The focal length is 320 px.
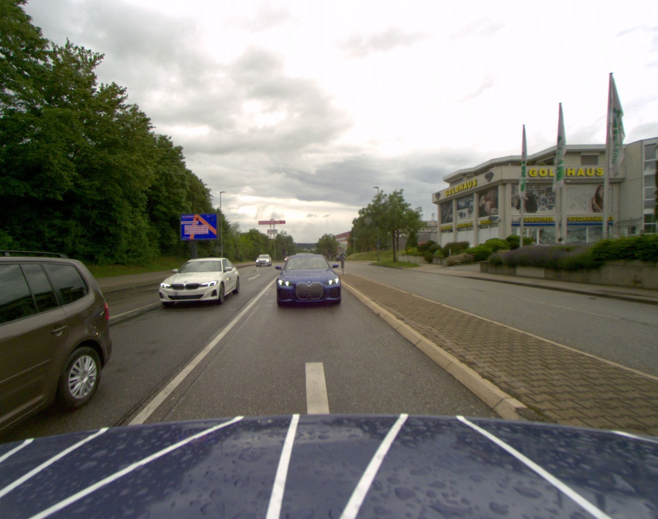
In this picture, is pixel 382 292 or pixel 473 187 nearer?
pixel 382 292

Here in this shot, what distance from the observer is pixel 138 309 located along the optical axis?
969 cm

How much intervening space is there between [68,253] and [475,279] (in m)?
25.8

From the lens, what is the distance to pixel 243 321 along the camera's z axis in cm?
769

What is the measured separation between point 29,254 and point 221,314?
17.7 metres

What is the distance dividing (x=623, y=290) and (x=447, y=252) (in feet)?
83.0

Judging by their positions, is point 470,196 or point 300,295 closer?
point 300,295

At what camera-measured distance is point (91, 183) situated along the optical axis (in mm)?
19331

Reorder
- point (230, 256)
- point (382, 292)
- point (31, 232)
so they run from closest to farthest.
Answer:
point (382, 292)
point (31, 232)
point (230, 256)

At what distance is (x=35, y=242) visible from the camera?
59.6ft

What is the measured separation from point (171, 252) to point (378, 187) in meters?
28.1

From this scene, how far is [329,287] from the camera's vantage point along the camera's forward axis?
924 centimetres

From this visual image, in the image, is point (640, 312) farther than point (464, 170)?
No

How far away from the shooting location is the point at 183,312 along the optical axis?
8.89 metres

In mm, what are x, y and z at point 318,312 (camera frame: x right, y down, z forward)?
(-332, 1408, 8600)

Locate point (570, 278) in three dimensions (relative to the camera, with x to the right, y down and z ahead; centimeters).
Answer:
(1078, 87, 1574)

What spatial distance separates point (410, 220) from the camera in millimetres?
39436

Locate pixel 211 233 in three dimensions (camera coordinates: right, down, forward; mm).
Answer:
(-12029, -2670, 31212)

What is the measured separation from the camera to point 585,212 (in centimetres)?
3844

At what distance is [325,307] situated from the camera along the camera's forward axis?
9.24 metres

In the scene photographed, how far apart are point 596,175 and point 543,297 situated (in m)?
35.0

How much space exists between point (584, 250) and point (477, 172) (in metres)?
34.4

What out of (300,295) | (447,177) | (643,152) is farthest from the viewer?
(447,177)
